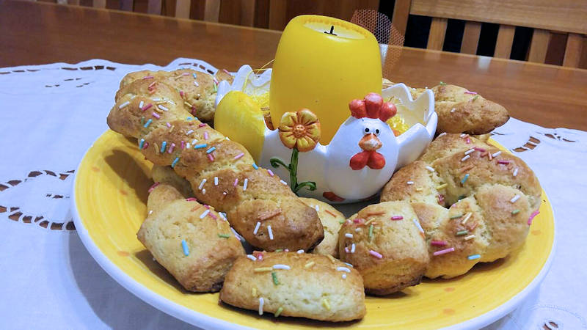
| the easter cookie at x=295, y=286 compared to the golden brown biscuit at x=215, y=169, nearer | The easter cookie |
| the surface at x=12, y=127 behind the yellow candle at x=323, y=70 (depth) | 0.103 metres |
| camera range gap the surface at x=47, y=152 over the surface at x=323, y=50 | 0.078 metres |
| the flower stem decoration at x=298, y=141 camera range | 0.448 metres |
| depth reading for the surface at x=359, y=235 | 0.408 metres |
